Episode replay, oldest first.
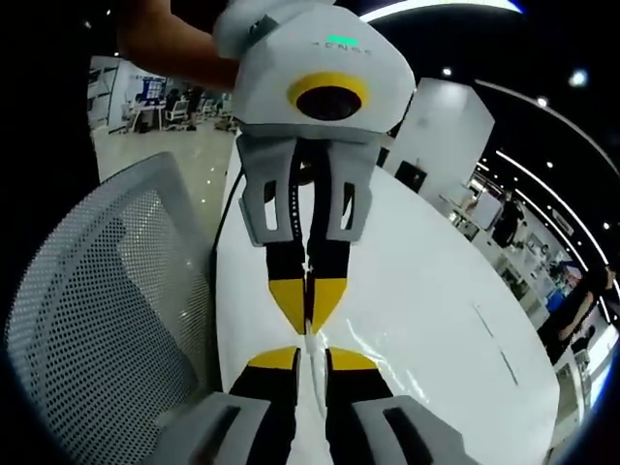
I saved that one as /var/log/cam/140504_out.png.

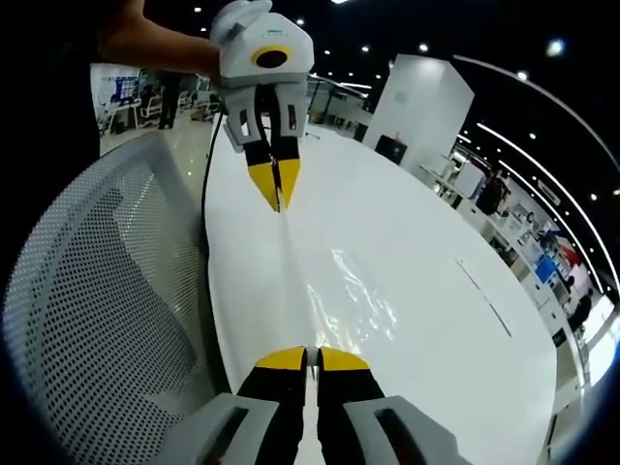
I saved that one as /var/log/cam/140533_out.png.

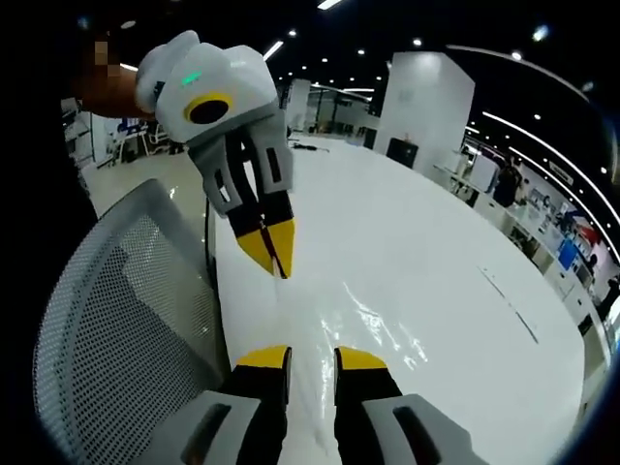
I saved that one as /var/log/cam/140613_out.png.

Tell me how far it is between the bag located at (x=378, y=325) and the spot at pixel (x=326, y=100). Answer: Approximately 5654 mm
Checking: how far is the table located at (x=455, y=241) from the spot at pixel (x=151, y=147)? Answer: Approximately 5345 mm
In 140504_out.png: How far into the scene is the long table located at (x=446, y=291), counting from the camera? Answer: Approximately 426 mm
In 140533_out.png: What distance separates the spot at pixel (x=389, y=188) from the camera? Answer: Approximately 763 mm
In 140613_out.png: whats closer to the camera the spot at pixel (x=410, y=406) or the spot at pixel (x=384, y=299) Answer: The spot at pixel (x=410, y=406)
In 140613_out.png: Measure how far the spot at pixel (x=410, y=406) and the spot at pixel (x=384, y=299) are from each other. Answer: Approximately 264 mm
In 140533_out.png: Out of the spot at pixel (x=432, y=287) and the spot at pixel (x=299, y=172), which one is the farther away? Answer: The spot at pixel (x=299, y=172)
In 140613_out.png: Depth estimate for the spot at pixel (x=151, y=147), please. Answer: Approximately 3216 mm
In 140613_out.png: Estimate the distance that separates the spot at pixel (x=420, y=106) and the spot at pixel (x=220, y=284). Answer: Approximately 2688 mm
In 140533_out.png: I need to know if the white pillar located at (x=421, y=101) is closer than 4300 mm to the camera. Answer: Yes
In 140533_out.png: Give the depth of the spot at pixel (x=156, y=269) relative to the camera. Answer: Approximately 193 mm
